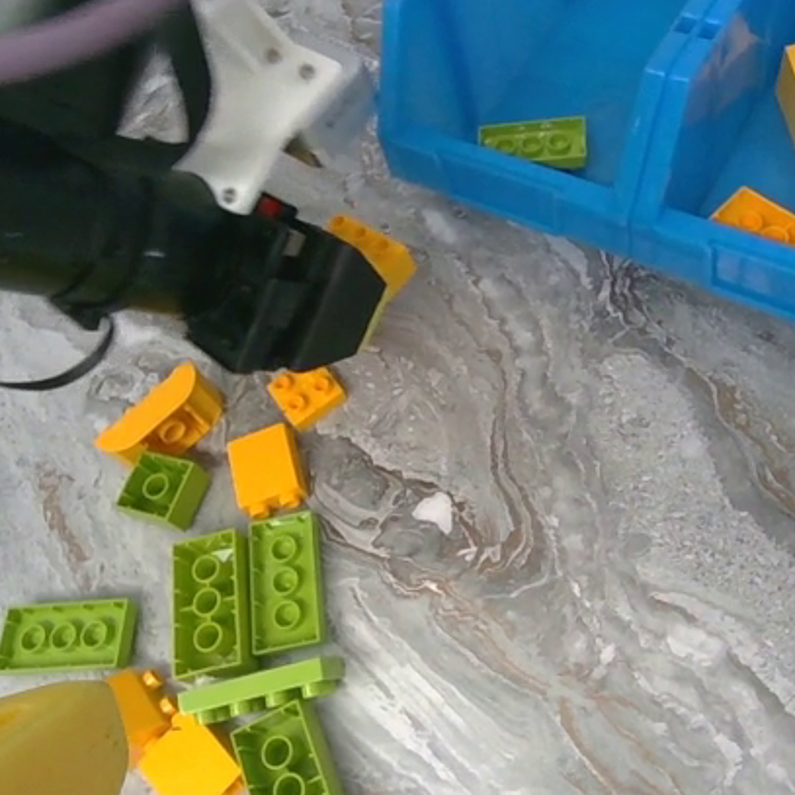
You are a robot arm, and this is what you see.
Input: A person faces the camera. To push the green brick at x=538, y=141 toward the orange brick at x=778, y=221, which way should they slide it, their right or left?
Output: Left.
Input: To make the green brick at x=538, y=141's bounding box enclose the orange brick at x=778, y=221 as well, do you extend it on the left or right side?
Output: Right.
